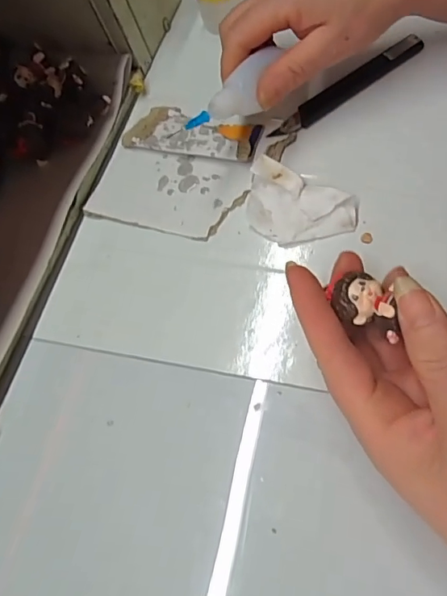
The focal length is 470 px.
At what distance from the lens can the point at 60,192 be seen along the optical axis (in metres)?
0.326

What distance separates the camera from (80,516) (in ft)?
1.624

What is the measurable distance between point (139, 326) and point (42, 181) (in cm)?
12.3

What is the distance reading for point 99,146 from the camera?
328 millimetres

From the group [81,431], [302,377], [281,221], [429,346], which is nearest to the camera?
[429,346]

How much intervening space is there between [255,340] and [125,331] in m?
0.077

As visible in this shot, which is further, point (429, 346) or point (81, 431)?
point (81, 431)

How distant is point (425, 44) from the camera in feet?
1.052

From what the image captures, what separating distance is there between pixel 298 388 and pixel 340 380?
55 mm

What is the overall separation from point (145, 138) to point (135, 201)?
0.164 ft

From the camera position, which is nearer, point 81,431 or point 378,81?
point 378,81

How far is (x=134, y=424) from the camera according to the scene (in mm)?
536

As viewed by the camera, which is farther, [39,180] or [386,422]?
[39,180]

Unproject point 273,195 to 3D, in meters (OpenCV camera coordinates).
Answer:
(0.034, -0.068, 0.299)

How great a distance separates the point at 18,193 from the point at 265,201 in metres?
0.164

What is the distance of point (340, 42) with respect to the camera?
26.3cm

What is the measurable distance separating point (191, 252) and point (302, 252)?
0.229 ft

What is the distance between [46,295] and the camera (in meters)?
0.314

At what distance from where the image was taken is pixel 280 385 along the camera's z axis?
0.868 feet

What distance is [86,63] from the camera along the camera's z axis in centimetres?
34.8

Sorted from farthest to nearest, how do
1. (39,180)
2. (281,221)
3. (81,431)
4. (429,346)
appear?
(81,431) > (39,180) > (281,221) > (429,346)

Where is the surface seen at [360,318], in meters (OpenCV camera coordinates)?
(0.063, 0.008, 0.212)

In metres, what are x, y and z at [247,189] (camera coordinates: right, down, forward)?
(0.017, -0.074, 0.307)
